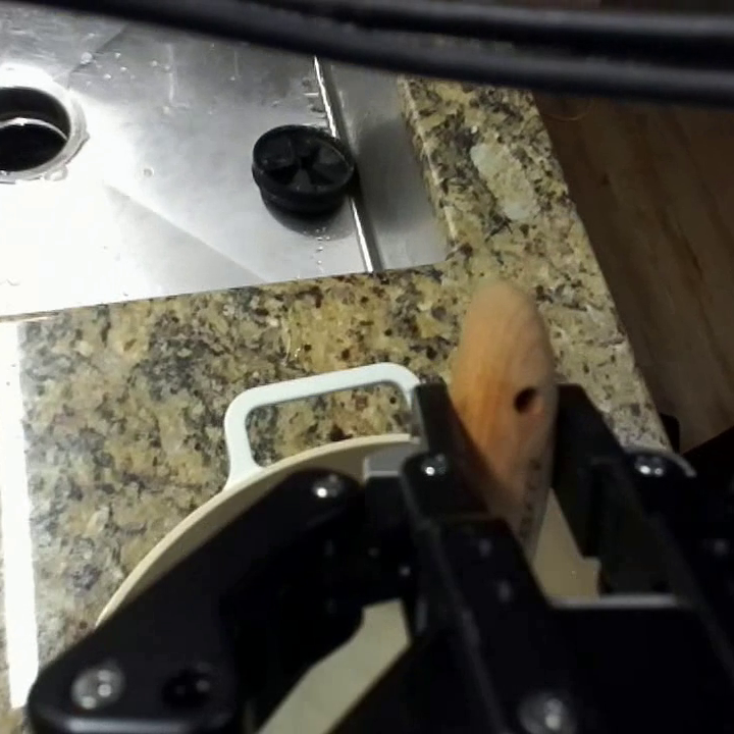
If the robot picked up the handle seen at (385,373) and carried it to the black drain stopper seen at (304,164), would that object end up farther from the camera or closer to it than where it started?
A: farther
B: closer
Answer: A
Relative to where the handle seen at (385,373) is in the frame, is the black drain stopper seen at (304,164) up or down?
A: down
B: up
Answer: B
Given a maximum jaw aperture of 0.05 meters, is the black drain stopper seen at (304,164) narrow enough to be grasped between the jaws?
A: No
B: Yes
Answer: A
